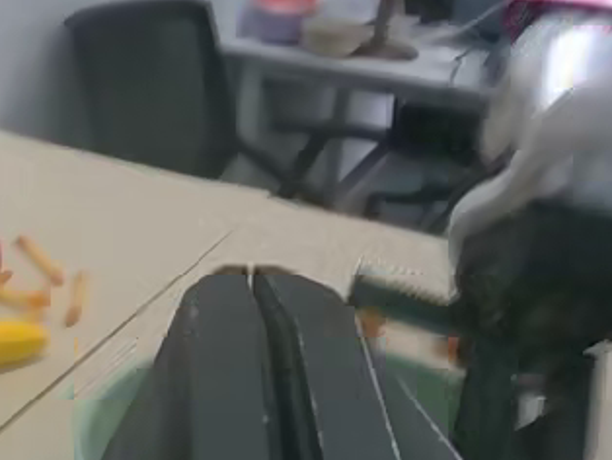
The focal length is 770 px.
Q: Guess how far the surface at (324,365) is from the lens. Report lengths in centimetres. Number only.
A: 7.1
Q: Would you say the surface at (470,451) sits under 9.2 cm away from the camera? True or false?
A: False
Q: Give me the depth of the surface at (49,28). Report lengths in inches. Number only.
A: 35.3
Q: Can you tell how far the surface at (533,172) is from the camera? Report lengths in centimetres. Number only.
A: 19.6
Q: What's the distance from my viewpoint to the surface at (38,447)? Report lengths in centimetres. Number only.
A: 40.7
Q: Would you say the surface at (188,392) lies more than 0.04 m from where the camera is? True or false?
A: True
